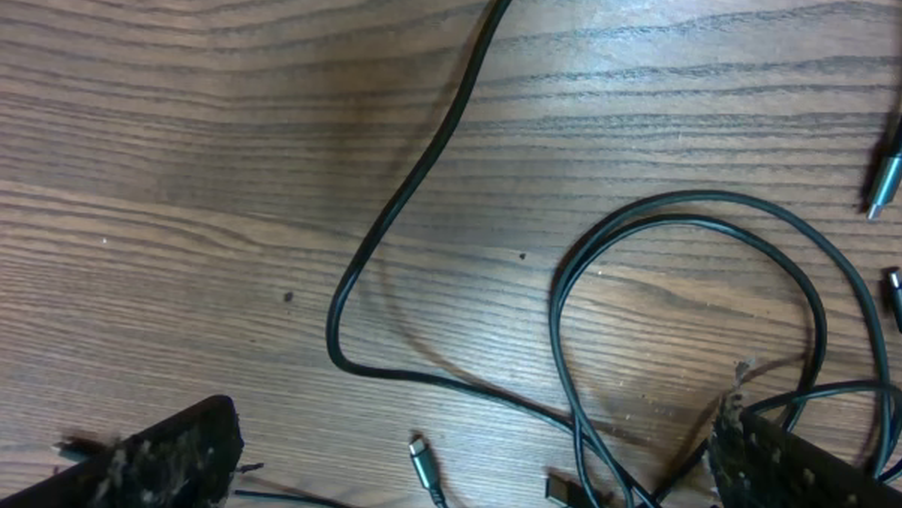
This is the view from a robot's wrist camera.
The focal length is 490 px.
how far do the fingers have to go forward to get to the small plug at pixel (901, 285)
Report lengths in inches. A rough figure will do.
~5 in
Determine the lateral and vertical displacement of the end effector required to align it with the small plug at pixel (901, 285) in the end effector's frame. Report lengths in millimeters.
right: 189 mm, down: 35 mm
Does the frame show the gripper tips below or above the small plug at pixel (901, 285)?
below
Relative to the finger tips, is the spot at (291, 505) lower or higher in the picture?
lower
